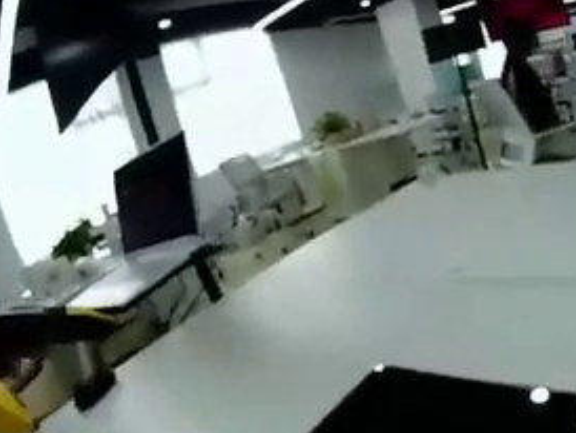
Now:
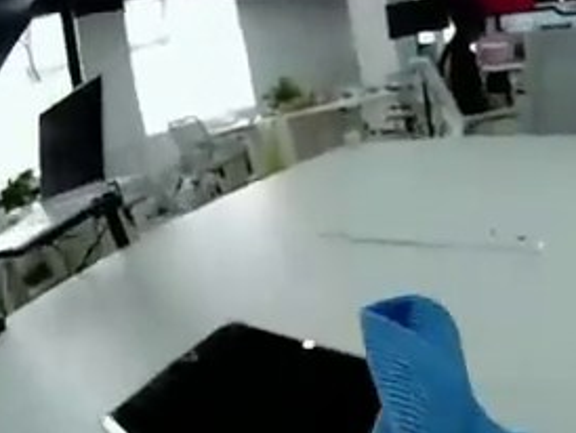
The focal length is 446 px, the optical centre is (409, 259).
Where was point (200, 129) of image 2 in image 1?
[253, 166]
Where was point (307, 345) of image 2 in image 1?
[460, 380]
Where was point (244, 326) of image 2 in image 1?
[397, 369]
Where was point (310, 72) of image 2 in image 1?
[352, 102]
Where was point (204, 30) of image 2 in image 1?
[243, 68]
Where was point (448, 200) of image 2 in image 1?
[540, 236]
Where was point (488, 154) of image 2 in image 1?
[564, 185]
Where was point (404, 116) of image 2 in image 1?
[451, 137]
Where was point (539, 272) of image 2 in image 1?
out of view
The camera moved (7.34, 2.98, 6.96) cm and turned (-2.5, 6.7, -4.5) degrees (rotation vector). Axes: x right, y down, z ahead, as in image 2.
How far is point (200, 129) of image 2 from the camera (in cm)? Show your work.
Same point in image 1: (253, 166)
Lens distortion: too large to triangulate
Depth by eye ~ 385.6 cm
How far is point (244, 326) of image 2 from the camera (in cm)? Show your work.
Same point in image 1: (397, 369)
Lens distortion: too large to triangulate
Depth by eye ~ 38.2 cm
